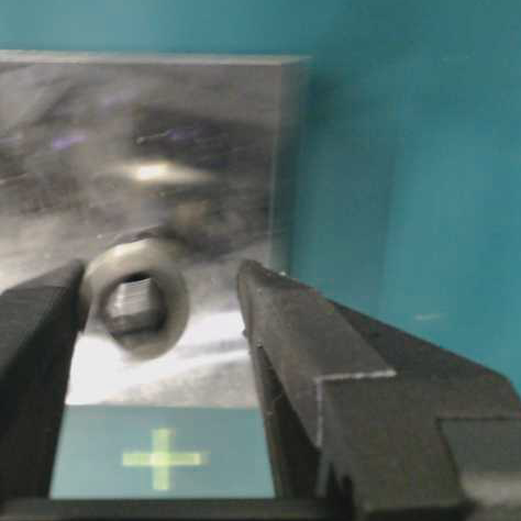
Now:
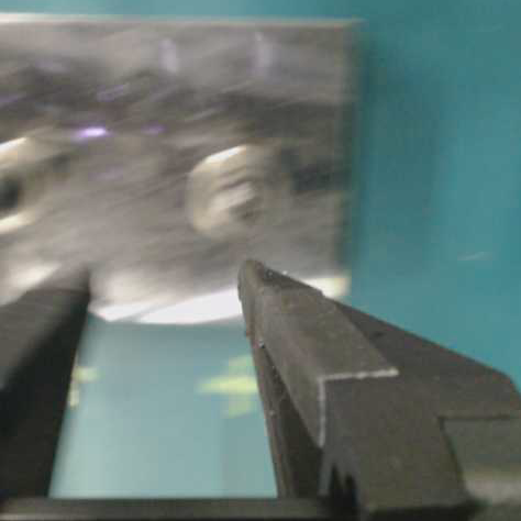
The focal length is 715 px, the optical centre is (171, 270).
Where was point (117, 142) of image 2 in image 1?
[12, 199]
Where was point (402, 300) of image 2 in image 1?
hidden
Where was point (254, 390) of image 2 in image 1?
[182, 458]
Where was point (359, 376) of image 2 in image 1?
on the gripper
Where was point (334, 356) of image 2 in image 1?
on the gripper
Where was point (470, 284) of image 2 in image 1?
hidden
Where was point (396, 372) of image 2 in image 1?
on the gripper
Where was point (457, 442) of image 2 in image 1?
on the gripper
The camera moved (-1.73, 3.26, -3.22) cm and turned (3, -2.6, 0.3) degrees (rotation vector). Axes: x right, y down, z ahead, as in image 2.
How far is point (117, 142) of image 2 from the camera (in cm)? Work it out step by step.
In image 1: (12, 199)
Lens distortion: small
With the camera's turn undone = (12, 199) rotated by (-3, 2.6, -0.3) degrees = (46, 238)
Parallax in y = 238 - 142 = 96 px
Pixels from centre = 238 - 270 = -32 px
Depth = (focal length * move down - pixels from centre * move ahead) / parallax = (715 * 3.26 - (-32) * (-3.22)) / 96 = (2330.9 - 103.04) / 96 = 2227.86 / 96 = 23.2 cm
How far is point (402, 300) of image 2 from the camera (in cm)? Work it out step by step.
In image 1: hidden, so can't triangulate
Estimated depth ≈ 26.5 cm
